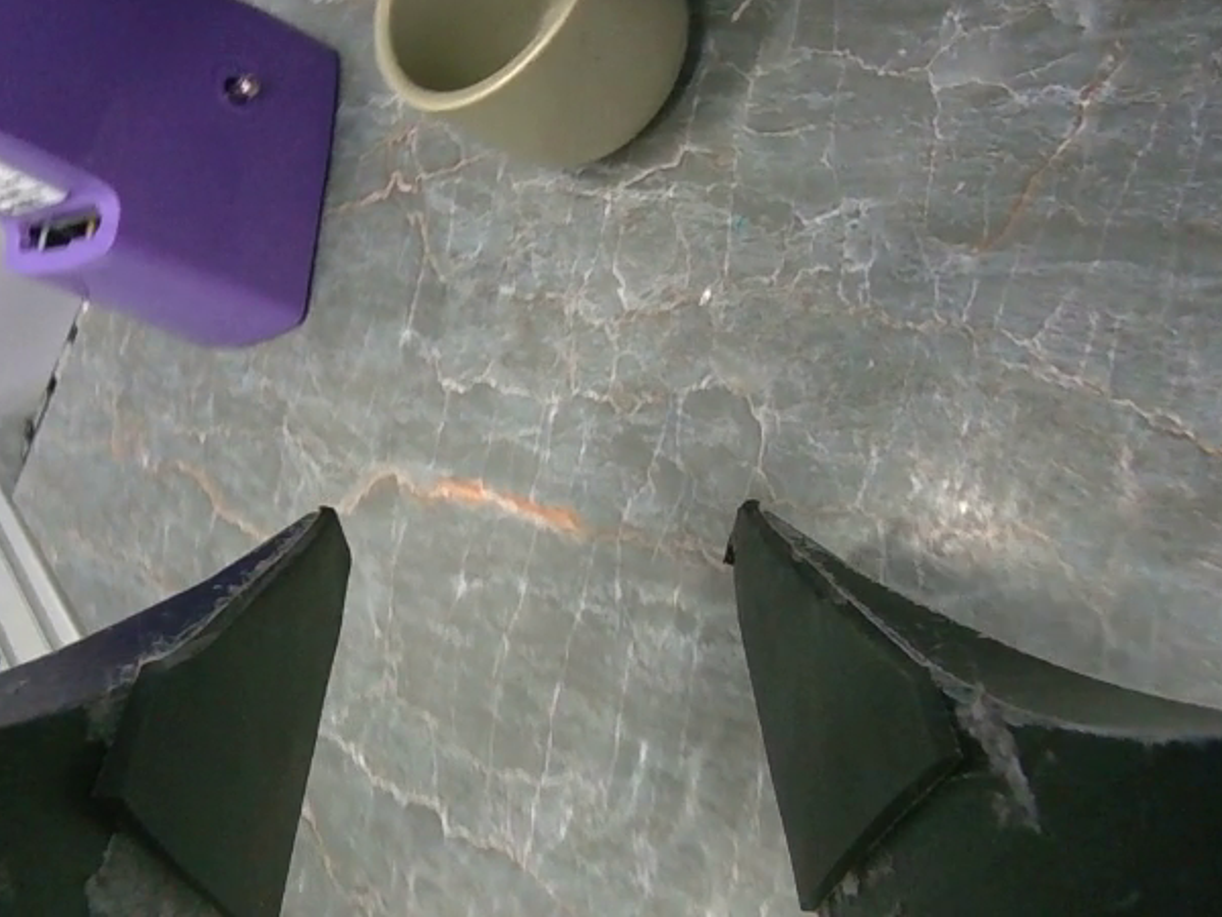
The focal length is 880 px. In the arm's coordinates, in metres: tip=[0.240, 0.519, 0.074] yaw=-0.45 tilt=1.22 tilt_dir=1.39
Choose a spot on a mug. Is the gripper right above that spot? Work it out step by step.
Mug: at (548, 41)
Spot straight below the gripper: (702, 559)
Error right in the image ≈ 0.000 m
Error up in the image ≈ 0.100 m
Image right, in the arm's axes = (cos(yaw), sin(yaw)) = (cos(-0.45), sin(-0.45)) = (0.900, -0.435)
Image up, in the arm's axes = (-sin(yaw), cos(yaw)) = (0.435, 0.900)
Move = error right · image right + error up · image up = 0.000 · (0.900, -0.435) + 0.100 · (0.435, 0.900) = (0.044, 0.090) m
New position = tip + move = (0.240, 0.519) + (0.044, 0.090) = (0.284, 0.609) m
Length of the move = √(0.044² + 0.090²) = 0.100 m
Lined up (within 0.02 m)? 0.100 ≥ 0.02, so no
